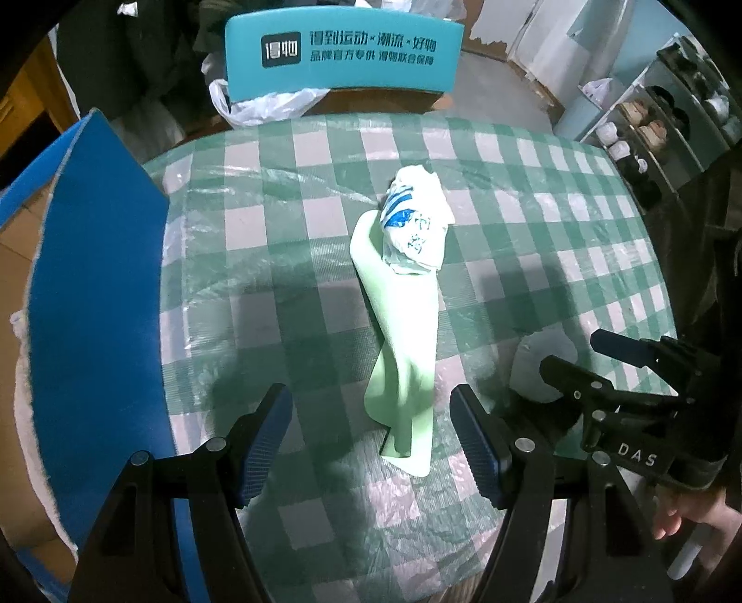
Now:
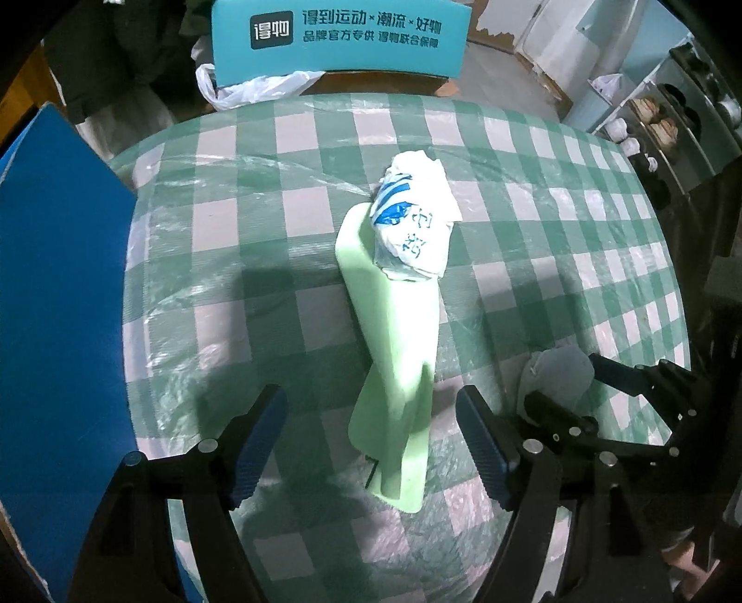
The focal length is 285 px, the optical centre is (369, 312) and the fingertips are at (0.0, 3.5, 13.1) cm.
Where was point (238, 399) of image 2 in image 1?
[269, 375]
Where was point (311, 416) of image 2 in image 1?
[332, 389]
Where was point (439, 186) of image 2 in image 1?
[436, 195]
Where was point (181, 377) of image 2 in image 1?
[218, 357]
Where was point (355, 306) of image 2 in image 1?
[368, 296]
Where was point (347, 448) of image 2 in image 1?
[363, 417]
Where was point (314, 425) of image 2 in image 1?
[334, 397]
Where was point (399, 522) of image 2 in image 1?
[410, 486]
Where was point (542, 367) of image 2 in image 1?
[529, 347]
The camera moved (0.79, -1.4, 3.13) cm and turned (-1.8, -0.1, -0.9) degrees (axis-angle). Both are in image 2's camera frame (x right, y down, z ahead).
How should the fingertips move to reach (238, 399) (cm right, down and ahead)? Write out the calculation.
Match in image 1: (269, 375)
Lens distortion: too large to triangulate
Depth ≈ 13.6 cm
Right of the camera ≈ -7.0 cm
Down from the camera ≈ 4.6 cm
From the fingertips = (right, down, depth) - fingertips = (-7.0, 4.6, 13.6) - (0.0, 3.5, 13.1) = (-7.0, 1.1, 0.5) cm
Between the fingers? no
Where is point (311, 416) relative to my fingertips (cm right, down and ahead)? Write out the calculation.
Match in image 1: (332, 389)
Lens distortion: too large to triangulate
Depth ≈ 14.6 cm
Right of the camera ≈ -3.2 cm
Down from the camera ≈ 5.7 cm
From the fingertips = (right, down, depth) - fingertips = (-3.2, 5.7, 14.6) - (0.0, 3.5, 13.1) = (-3.2, 2.2, 1.5) cm
Between the fingers? no
